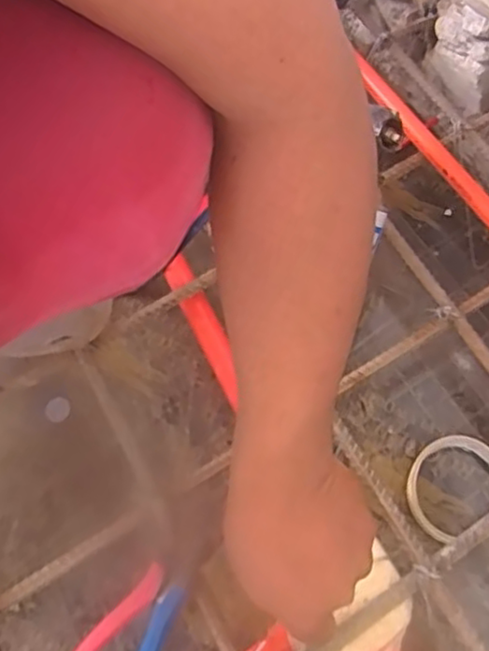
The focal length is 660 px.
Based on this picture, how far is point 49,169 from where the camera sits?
23.3 centimetres

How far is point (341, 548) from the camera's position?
16.80 inches

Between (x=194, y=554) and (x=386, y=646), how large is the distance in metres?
0.16

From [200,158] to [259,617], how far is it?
0.42 metres

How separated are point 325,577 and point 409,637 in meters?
0.20

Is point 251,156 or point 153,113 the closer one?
point 153,113

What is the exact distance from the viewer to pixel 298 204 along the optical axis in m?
0.29

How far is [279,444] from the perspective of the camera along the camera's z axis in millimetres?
392

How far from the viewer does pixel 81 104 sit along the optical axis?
23.1cm

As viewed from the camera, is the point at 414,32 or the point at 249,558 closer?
the point at 249,558

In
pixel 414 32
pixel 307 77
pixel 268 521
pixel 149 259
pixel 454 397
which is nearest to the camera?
pixel 307 77

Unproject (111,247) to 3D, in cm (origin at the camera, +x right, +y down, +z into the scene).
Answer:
(-5.0, -3.2, 26.1)

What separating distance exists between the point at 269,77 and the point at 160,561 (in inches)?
15.54

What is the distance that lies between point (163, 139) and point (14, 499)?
478mm

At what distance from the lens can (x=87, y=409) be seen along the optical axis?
66.5 centimetres

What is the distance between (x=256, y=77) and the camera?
9.74 inches

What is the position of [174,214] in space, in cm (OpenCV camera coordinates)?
(-2.9, -4.8, 27.6)

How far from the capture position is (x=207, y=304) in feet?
2.12

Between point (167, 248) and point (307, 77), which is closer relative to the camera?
point (307, 77)

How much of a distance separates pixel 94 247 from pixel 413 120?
1.525 feet

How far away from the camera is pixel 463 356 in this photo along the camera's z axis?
25.03 inches

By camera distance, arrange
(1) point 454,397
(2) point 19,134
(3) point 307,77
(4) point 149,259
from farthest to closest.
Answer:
(1) point 454,397 → (4) point 149,259 → (3) point 307,77 → (2) point 19,134

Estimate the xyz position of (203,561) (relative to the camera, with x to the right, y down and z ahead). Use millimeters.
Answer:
(-26, 169, 533)
